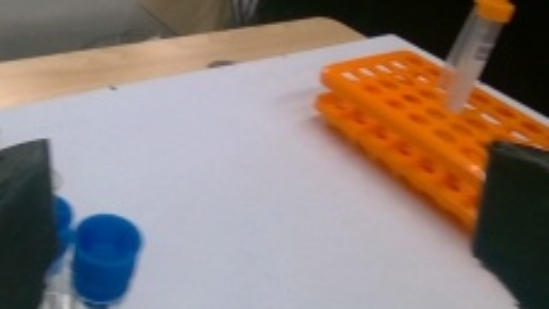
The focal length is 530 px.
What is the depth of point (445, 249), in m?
0.344
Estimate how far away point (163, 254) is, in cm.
29.4
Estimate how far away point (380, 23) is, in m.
1.366
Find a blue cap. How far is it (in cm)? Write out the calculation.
Position in the image: (110, 239)
Endpoints: (88, 305), (115, 214)
Span in the image = sqrt((115 - 88)^2 + (305 - 214)^2) = 95 px
Real span ≈ 2.2 cm
Depth = focal length * real span / span in the image = 530 * 2.2 / 95 = 12.3 cm
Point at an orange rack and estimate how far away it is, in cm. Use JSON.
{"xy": [380, 105], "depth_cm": 38.8}
